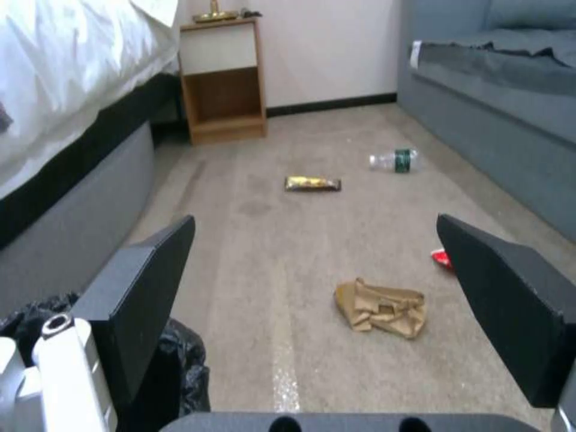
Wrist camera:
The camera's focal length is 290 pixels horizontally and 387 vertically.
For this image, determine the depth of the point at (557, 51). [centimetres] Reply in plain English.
The distance between the lens and the point at (557, 51) is 76.7 centimetres.
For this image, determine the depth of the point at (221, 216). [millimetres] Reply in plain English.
The point at (221, 216) sits 971 millimetres from the camera.
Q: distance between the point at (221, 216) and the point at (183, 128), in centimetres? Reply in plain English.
The point at (183, 128) lies at a distance from the point at (221, 216) of about 99.3 centimetres.
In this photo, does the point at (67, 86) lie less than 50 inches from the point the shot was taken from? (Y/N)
Y
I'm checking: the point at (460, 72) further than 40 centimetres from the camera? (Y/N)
Y
